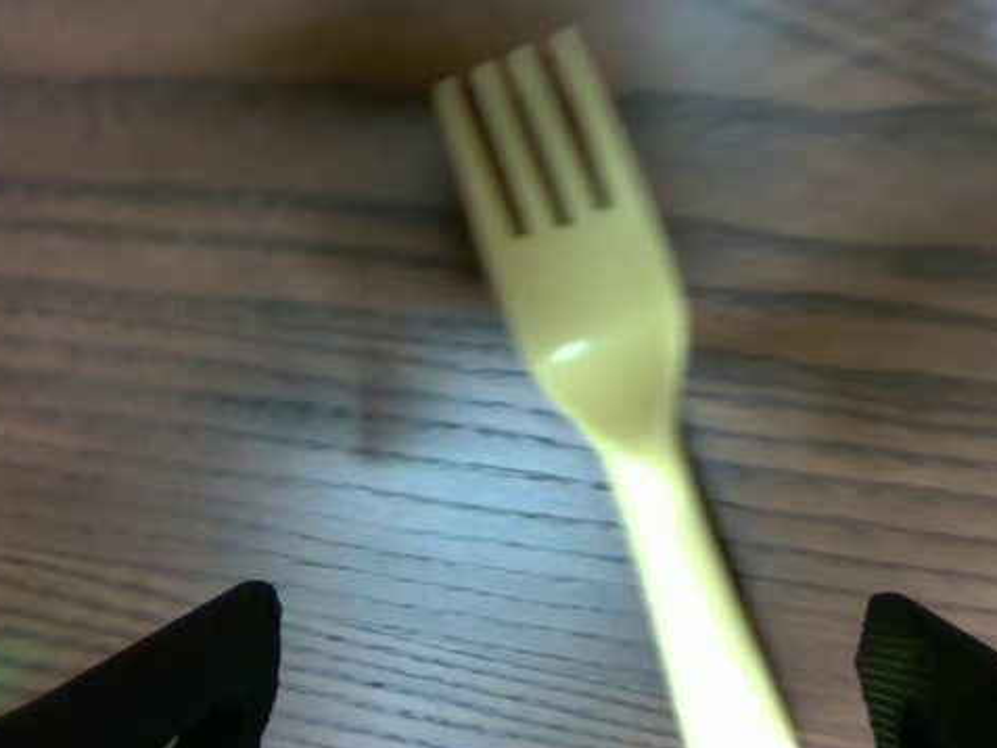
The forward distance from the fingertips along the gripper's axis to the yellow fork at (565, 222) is 3.0 cm.
